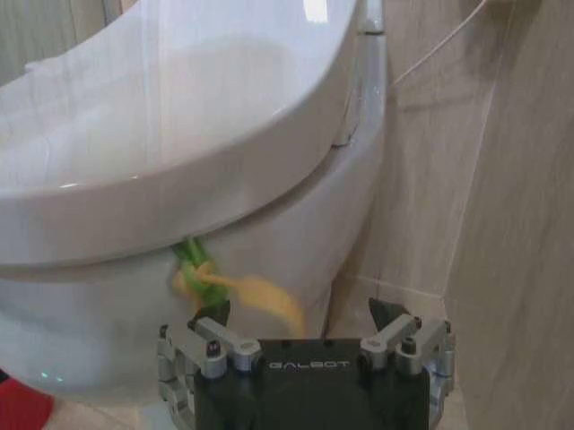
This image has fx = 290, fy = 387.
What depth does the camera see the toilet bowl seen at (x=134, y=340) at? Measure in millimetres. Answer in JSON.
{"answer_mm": 206}
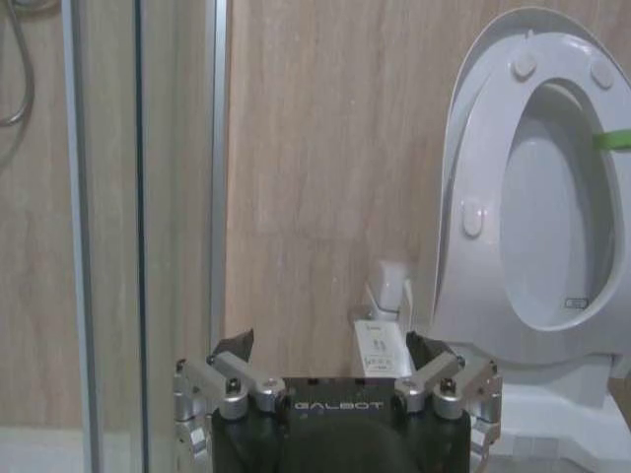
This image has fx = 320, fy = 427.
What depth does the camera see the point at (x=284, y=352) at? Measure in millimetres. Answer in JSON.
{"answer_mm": 863}
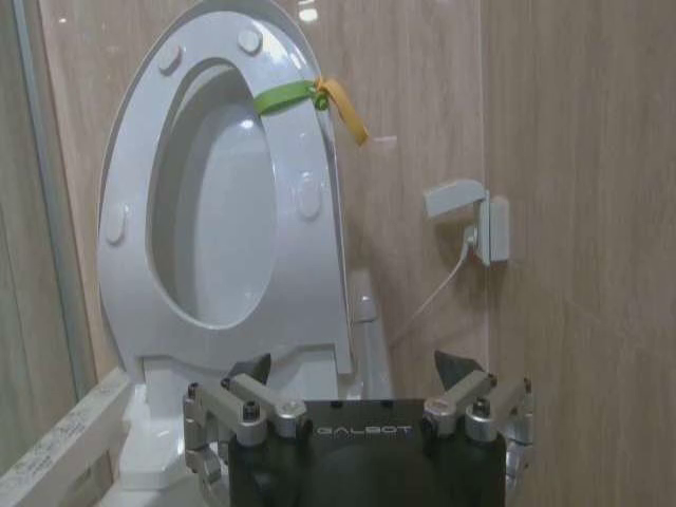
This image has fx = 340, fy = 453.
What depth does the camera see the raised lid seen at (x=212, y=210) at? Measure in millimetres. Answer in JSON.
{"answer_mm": 568}
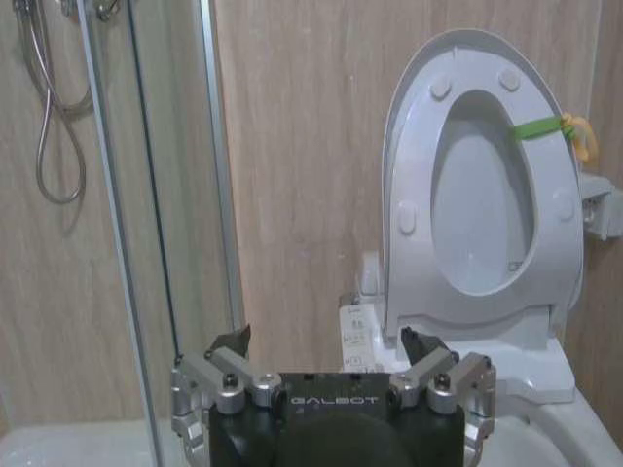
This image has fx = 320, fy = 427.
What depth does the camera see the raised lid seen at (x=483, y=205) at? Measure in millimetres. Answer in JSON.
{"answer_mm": 674}
